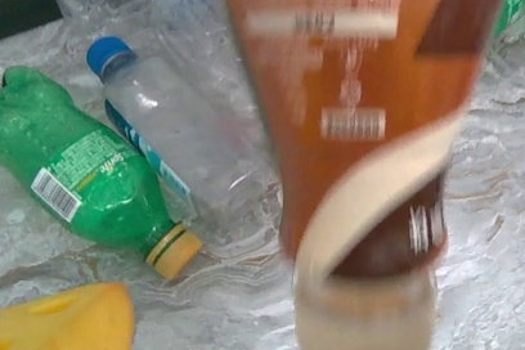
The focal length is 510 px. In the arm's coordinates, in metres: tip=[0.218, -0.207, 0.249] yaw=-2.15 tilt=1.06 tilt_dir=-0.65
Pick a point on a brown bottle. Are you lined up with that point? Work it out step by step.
Brown bottle: at (355, 67)
Where the gripper would land if lowered straight down: (336, 324)
Offset right in the picture ≈ -0.003 m
Offset up in the picture ≈ 0.029 m
Picture right, in the arm's axes = (cos(yaw), sin(yaw)) = (cos(-2.15), sin(-2.15)) = (-0.547, -0.837)
Picture up, in the arm's axes = (-sin(yaw), cos(yaw)) = (0.837, -0.547)
Move = offset right * picture right + offset up * picture up = -0.003 * (-0.547, -0.837) + 0.029 * (0.837, -0.547) = (0.026, -0.013) m
Goal = tip + move = (0.218, -0.207) + (0.026, -0.013) = (0.244, -0.220) m
Length of the move = sqrt(0.026^2 + (-0.013)^2) = 0.029 m
Lined up (within 0.02 m)? 0.029 >= 0.02, so no
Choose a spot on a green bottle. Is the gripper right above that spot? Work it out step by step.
Green bottle: at (80, 164)
Where the gripper would land if lowered straight down: (336, 324)
Offset right in the picture ≈ -0.130 m
Offset up in the picture ≈ 0.120 m
Picture right, in the arm's axes = (cos(yaw), sin(yaw)) = (cos(-2.15), sin(-2.15)) = (-0.547, -0.837)
Picture up, in the arm's axes = (-sin(yaw), cos(yaw)) = (0.837, -0.547)
Move = offset right * picture right + offset up * picture up = -0.130 * (-0.547, -0.837) + 0.120 * (0.837, -0.547) = (0.172, 0.043) m
Goal = tip + move = (0.218, -0.207) + (0.172, 0.043) = (0.390, -0.164) m
Length of the move = sqrt(0.172^2 + 0.043^2) = 0.177 m
Lined up (within 0.02 m)? 0.177 >= 0.02, so no
